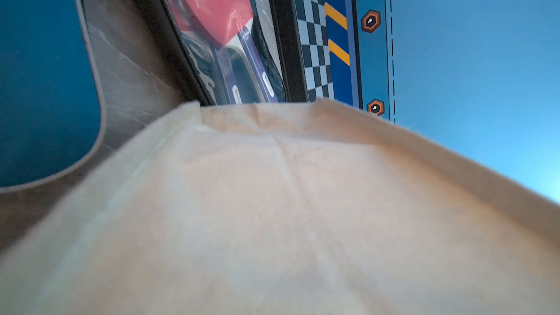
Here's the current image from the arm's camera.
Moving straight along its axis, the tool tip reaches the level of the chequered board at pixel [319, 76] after 41.2 cm.
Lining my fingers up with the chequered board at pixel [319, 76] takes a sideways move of 9.4 cm to the right.
